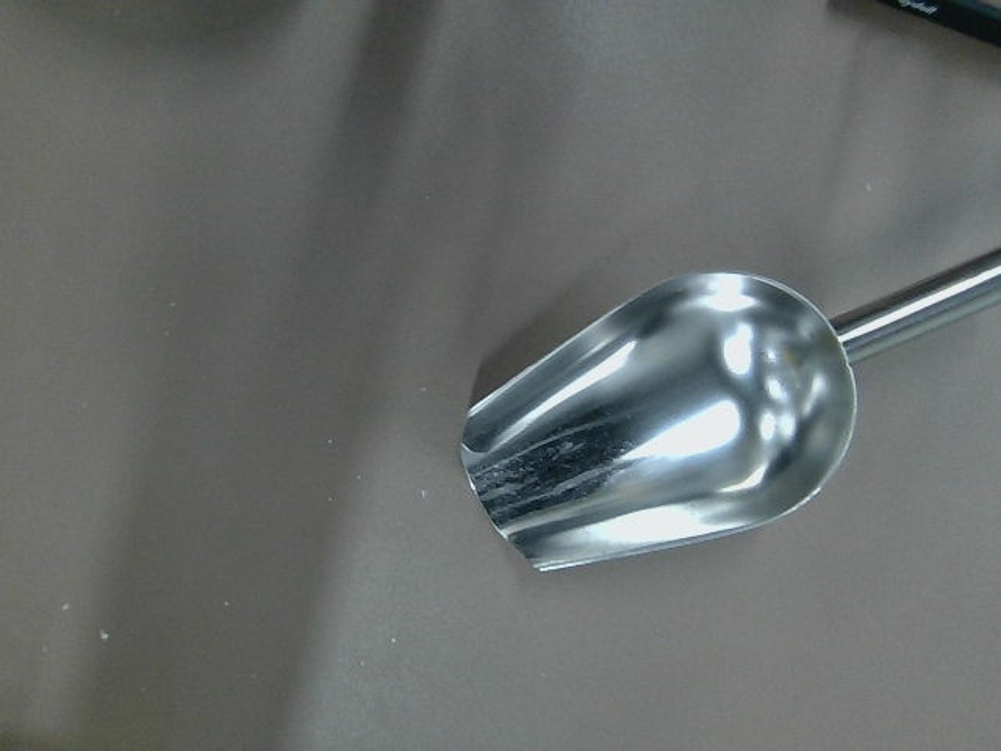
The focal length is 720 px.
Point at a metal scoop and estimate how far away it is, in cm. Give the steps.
Pixel: (665, 420)
Edges: (712, 273), (768, 522)
Size in pixels = √((768 - 712)² + (522 - 273)²) = 255 px
Actual size ≈ 9.6 cm
Depth = focal length · actual size / size in pixels = 720 · 9.6 / 255 = 27.1 cm
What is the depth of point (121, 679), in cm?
29.8
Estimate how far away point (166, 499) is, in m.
0.294
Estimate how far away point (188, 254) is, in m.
0.288
